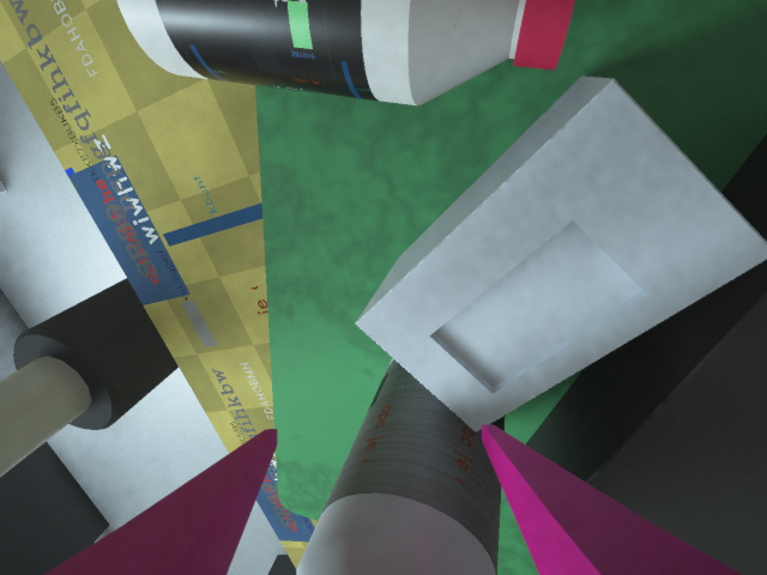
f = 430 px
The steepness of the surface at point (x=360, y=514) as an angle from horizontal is 90°.
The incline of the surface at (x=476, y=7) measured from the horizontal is 33°.
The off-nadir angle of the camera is 31°.
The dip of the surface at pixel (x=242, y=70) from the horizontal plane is 55°.
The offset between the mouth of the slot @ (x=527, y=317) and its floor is 3 mm.
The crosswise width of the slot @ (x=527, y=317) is 31 mm.
